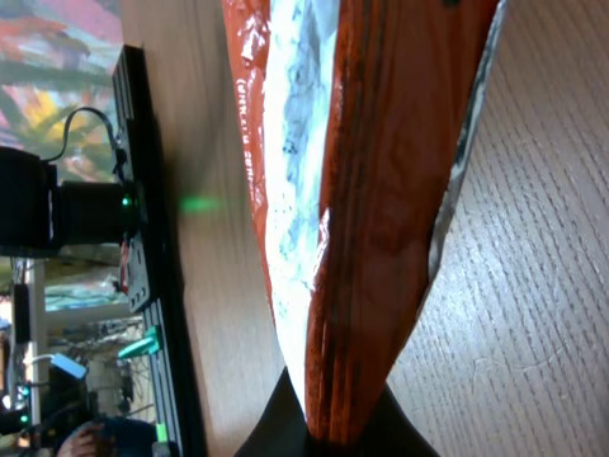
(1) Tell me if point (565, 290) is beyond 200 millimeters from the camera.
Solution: nope
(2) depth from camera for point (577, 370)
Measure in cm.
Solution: 13.1 centimeters
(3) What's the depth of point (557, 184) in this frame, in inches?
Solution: 5.3 inches
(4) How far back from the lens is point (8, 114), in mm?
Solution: 1064 millimeters
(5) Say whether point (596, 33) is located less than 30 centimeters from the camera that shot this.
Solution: yep
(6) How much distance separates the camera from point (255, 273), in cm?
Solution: 29.2 centimeters
